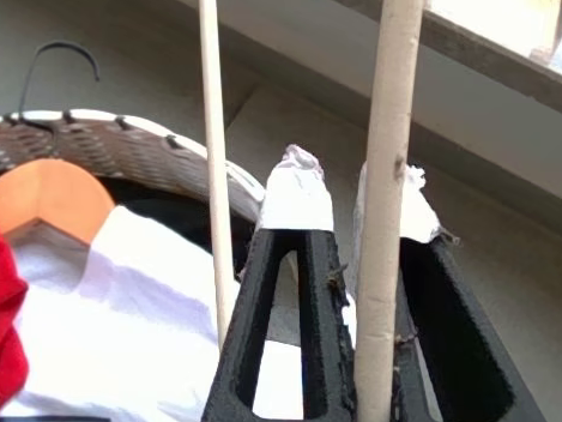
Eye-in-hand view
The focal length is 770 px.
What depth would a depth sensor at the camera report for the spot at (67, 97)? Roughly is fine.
Somewhere near 89 centimetres.
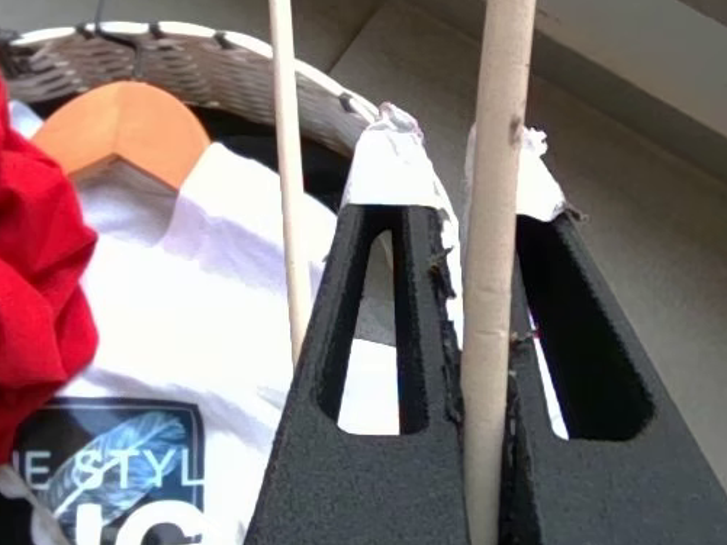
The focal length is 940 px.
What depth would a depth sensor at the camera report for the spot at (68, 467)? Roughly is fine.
Somewhere near 43 centimetres.
